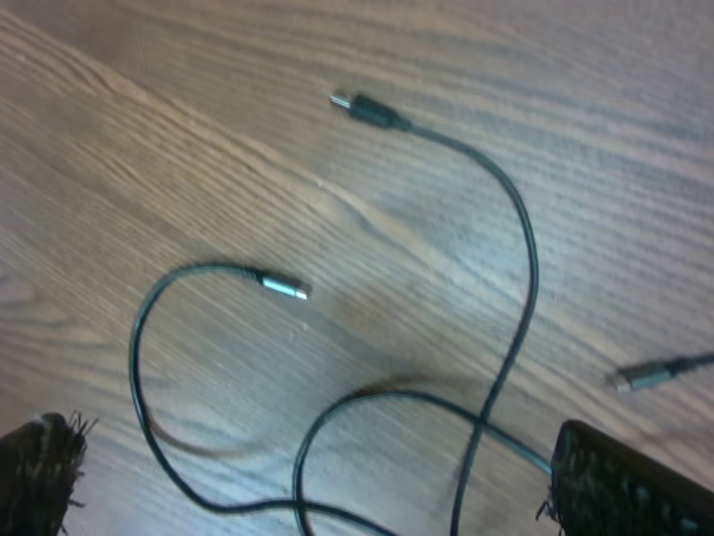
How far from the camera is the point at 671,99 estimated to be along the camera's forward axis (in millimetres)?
275

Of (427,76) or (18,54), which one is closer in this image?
(427,76)

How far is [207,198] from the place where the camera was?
30.5 cm

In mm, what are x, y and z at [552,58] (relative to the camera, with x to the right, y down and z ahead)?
(111, -119, 282)

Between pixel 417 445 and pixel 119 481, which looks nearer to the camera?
pixel 417 445

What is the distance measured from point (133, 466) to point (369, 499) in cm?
15.9

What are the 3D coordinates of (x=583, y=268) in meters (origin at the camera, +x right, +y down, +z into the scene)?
(0.127, 0.000, 0.281)

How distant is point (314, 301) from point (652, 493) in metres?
0.238

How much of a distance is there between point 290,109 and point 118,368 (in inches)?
8.10

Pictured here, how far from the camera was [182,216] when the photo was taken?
30.7 centimetres

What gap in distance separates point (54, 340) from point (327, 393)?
7.67 inches

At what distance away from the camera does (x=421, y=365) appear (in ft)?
0.957

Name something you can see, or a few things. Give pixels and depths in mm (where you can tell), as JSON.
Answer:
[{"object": "dark plug", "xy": [362, 109], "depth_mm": 289}, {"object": "silver-tipped plug", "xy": [286, 286], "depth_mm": 297}, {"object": "table", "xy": [27, 177], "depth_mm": 319}, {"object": "tangled cables", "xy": [533, 258]}]

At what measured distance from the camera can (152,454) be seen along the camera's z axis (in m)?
0.312

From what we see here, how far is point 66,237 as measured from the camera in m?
0.317

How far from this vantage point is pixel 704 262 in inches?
10.81

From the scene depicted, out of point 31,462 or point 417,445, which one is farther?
point 417,445

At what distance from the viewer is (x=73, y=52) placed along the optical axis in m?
0.314
